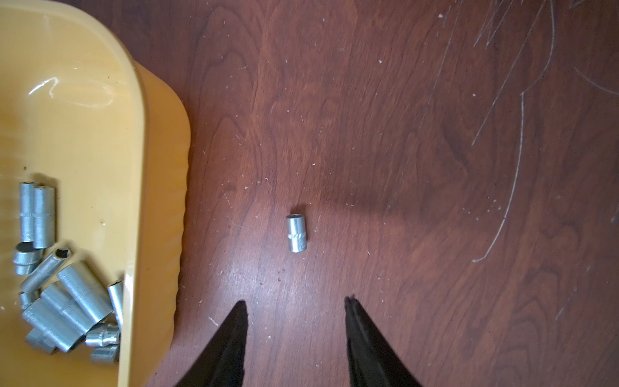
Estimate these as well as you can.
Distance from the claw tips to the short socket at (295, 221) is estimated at 0.066 m.
